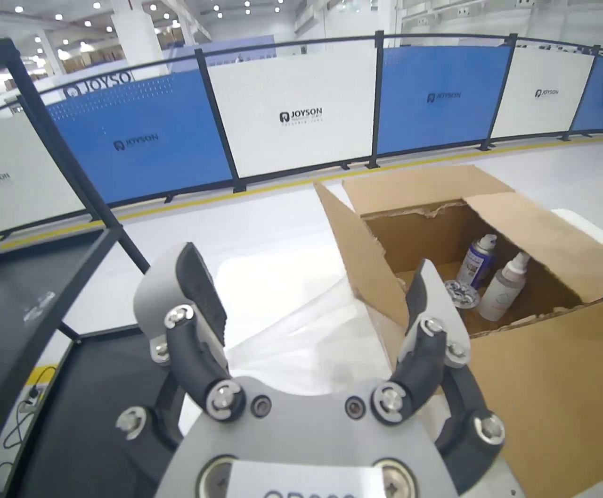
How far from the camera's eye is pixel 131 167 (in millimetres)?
2105

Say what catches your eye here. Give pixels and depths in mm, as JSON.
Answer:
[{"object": "spray can", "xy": [476, 265], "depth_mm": 379}, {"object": "upright bottle", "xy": [504, 292], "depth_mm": 322}, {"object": "round silvery disc", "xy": [462, 292], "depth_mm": 353}]

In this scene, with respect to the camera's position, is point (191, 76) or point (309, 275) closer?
point (309, 275)

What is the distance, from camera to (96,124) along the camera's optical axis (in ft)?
6.070

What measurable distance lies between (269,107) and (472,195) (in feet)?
7.037

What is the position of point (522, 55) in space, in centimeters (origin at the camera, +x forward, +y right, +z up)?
(208.5, 232.1, 207.5)

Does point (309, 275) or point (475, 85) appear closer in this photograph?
point (309, 275)

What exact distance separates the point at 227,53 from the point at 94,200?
2035 millimetres

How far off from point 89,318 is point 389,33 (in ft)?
10.630

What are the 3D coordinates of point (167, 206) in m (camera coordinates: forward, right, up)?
(2.329, -1.463, 0.449)

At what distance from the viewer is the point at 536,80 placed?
89.06 inches

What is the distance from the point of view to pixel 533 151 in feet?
7.961

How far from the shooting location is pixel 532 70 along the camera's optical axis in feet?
7.182

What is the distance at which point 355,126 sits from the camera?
2.265 metres

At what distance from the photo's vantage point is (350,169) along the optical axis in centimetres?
246.3

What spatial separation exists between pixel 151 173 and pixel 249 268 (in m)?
2.286

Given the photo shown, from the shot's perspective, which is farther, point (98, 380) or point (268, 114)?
point (268, 114)

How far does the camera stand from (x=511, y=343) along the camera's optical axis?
188mm
